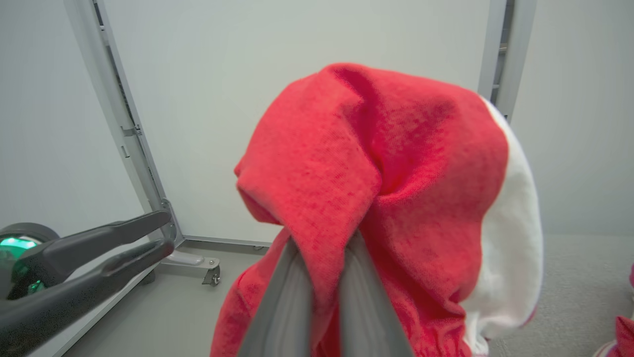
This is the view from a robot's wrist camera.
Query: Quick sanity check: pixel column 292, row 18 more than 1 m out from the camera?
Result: no
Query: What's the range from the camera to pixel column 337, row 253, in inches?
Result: Pixel column 337, row 253 has a depth from the camera of 3.0 in.
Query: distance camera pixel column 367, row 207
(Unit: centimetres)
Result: Pixel column 367, row 207 lies at roughly 8.6 cm from the camera.
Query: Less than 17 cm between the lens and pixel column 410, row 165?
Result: yes
